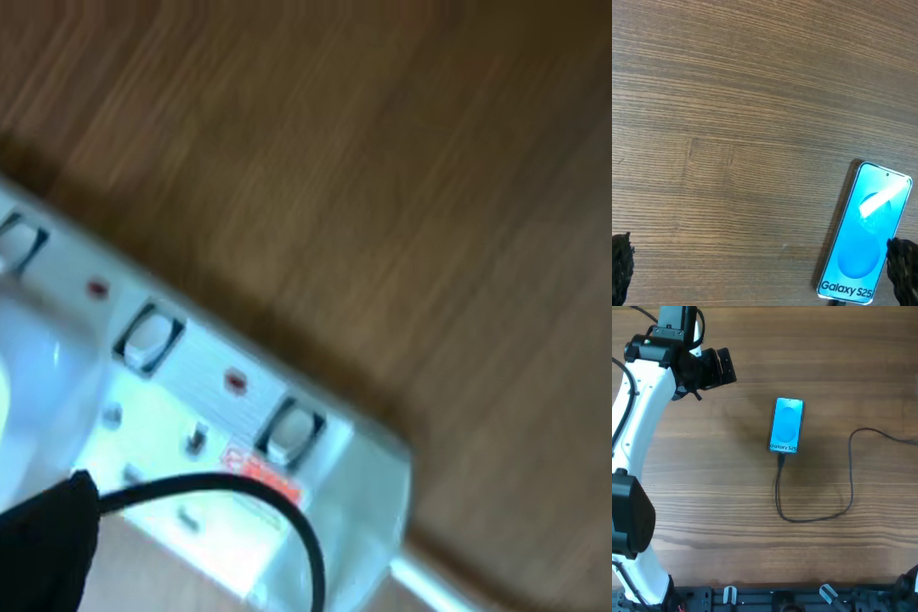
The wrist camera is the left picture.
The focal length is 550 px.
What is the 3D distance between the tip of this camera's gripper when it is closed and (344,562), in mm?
89

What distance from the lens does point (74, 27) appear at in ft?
0.670

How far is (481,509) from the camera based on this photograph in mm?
185

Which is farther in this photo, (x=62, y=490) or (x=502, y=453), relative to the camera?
(x=502, y=453)

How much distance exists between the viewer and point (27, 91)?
0.209m

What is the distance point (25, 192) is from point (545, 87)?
182 mm

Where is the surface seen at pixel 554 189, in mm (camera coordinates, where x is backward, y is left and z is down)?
(-174, -82, -39)

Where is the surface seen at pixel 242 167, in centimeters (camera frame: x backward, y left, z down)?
(-19.5, 2.2, -4.8)

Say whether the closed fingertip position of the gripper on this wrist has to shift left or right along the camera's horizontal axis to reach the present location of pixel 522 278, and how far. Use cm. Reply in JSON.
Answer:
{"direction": "right", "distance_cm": 6.3}

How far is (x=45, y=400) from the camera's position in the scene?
0.156 m

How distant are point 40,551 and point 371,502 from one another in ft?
0.357

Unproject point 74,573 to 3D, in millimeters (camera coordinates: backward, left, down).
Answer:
(-92, 37, 43)

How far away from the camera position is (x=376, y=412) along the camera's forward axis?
0.625 feet

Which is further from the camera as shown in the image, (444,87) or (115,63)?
(115,63)

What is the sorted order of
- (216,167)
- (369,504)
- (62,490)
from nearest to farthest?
(62,490) < (369,504) < (216,167)

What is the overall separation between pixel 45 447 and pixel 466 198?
14.9cm

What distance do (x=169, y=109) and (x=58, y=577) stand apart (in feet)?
0.516

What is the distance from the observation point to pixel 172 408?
0.582ft

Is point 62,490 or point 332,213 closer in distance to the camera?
point 62,490

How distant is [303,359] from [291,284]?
0.026 meters

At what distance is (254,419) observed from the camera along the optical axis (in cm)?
17.5

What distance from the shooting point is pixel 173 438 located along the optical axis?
0.582 feet

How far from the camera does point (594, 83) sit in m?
0.170

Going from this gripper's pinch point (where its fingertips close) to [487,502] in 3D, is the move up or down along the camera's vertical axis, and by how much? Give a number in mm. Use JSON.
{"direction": "down", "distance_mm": 33}

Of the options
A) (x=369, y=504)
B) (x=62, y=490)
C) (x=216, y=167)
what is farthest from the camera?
(x=216, y=167)

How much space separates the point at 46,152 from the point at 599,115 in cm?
19.3

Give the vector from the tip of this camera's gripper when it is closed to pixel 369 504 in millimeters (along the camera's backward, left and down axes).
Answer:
(-76, -10, 27)
